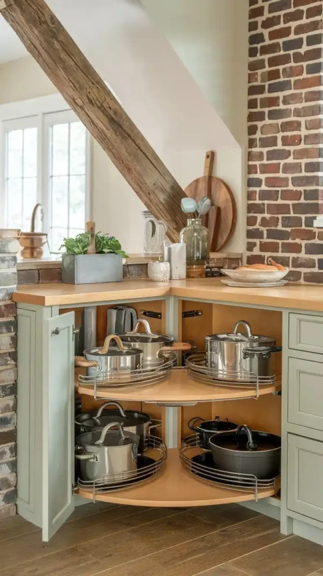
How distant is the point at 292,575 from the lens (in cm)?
242

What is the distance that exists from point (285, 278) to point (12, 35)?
3.27 m

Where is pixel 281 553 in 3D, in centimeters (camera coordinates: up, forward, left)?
(-100, 259, -45)

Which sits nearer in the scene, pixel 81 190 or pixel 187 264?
pixel 187 264

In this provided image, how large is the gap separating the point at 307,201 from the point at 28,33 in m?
1.63

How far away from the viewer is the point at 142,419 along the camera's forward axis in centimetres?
316

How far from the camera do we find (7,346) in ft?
9.18

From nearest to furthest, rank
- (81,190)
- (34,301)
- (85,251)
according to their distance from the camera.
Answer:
(34,301), (85,251), (81,190)

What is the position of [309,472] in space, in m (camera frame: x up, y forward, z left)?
(-0.71, 2.61, -0.57)

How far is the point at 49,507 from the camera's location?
2533 millimetres

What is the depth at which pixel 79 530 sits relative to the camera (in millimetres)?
2773

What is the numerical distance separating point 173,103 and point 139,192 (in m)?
0.53

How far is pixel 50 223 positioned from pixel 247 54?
279cm

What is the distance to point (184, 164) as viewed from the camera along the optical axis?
406cm

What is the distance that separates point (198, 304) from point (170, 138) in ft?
3.91

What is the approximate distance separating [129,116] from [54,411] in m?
2.01

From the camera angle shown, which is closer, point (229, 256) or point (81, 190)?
point (229, 256)

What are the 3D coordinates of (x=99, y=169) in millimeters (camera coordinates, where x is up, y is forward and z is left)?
(922, 5328, 484)

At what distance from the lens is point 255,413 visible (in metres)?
3.23

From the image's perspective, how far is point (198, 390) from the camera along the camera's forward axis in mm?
2811

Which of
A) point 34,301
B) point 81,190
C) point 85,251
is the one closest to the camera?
point 34,301

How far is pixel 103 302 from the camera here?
9.51 ft

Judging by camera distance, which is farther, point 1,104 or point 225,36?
point 1,104
